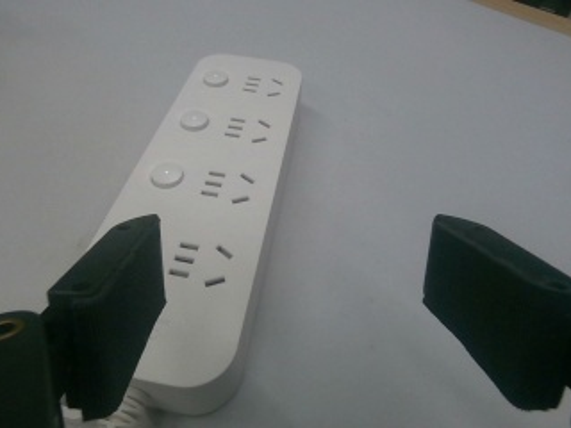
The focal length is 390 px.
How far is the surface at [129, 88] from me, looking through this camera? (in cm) It's 26.6 cm away.
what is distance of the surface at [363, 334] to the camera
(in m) Approximately 0.169 m.
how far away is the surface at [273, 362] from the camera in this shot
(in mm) I'd say 156 mm.
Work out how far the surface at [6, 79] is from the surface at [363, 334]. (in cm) I'd say 29.1 cm.
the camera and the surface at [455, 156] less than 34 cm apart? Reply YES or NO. YES
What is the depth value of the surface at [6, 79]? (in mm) Maybe 260 mm.
